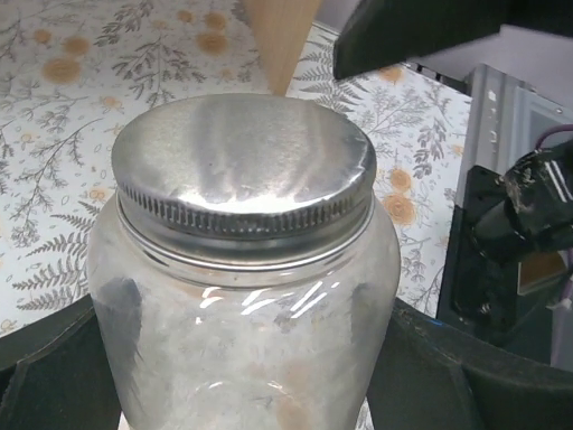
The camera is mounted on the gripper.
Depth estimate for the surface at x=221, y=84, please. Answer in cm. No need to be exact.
Approximately 52cm.
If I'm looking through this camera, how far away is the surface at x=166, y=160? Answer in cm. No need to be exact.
I'd estimate 8cm.
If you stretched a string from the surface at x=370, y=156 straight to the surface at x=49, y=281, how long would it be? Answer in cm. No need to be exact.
About 36cm, straight-line.
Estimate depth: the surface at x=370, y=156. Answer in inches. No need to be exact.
Looks like 3in.
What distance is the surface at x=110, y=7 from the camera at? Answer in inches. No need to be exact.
Maybe 21in.
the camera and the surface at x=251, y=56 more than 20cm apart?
yes
